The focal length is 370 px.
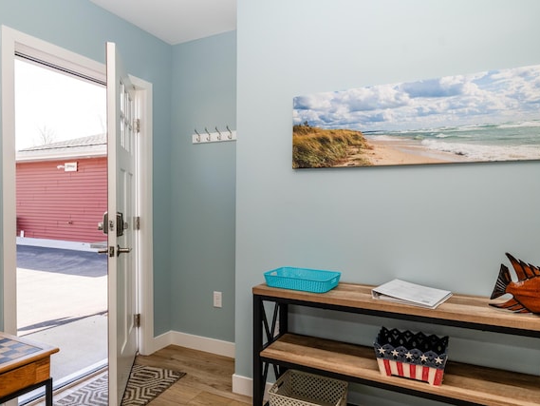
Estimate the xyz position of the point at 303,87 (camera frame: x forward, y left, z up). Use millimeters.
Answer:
(2063, -184, 634)

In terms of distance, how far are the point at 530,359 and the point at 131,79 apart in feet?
9.51

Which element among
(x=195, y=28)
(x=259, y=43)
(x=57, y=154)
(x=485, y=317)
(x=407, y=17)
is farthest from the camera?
(x=57, y=154)

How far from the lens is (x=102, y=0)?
95.5 inches

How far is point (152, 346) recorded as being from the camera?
2.95 meters

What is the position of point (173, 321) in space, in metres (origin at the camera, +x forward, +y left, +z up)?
(3.16, 0.81, -1.00)

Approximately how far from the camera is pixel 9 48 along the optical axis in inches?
78.7

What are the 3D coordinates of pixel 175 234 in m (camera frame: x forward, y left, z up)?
(3.15, 0.79, -0.26)

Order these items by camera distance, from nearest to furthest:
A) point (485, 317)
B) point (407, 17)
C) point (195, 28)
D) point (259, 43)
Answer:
1. point (485, 317)
2. point (407, 17)
3. point (259, 43)
4. point (195, 28)

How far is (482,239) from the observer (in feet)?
5.53

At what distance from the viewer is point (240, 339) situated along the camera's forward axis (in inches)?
90.3

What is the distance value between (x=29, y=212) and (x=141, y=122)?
8.89 m

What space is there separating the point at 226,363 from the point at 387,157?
1.90 metres

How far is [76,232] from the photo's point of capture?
9209 mm

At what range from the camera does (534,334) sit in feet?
4.38

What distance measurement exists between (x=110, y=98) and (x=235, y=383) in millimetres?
1788

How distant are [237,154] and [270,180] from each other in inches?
10.4

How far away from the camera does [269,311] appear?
7.16 feet

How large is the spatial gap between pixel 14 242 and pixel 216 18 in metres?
1.92

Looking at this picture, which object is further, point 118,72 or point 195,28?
point 195,28

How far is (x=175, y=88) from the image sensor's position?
10.2 ft

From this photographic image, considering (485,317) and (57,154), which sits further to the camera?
(57,154)

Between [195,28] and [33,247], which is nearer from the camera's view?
[195,28]
